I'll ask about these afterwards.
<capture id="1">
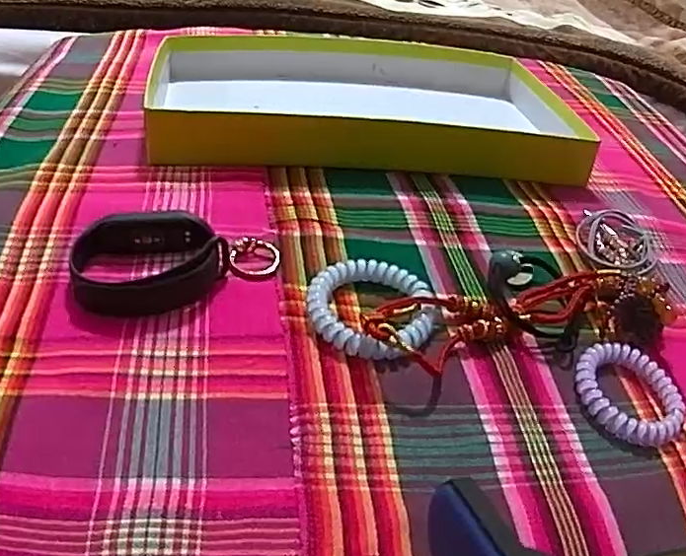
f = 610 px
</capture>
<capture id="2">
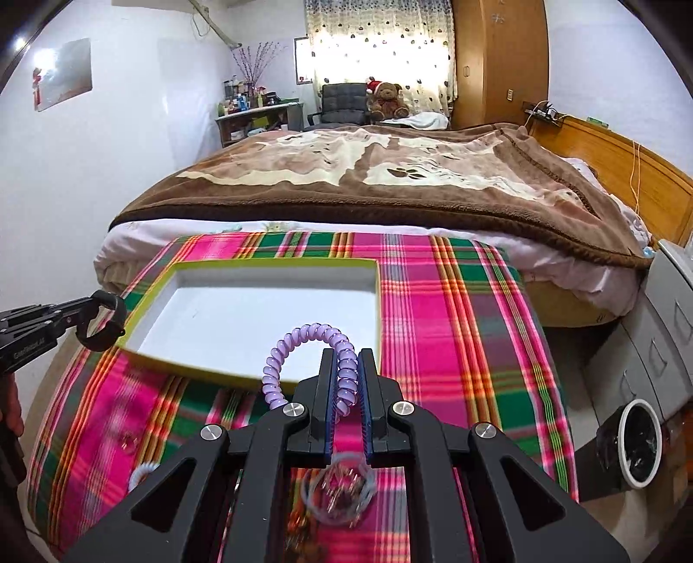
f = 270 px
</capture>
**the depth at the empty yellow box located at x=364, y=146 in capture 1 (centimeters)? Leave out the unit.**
33.7

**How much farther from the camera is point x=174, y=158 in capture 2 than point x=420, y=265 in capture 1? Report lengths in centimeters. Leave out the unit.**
123.0

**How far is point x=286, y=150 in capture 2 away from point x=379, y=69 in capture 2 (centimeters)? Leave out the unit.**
170.9

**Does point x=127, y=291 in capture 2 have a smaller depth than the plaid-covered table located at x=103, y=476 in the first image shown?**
no

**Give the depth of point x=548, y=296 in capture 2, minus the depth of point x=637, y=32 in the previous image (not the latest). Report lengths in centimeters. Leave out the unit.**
-66.9

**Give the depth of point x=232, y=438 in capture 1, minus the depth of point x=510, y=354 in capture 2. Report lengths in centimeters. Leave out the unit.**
-3.2

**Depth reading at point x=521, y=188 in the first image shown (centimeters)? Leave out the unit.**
36.1

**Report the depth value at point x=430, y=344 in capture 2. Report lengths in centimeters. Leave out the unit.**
24.3

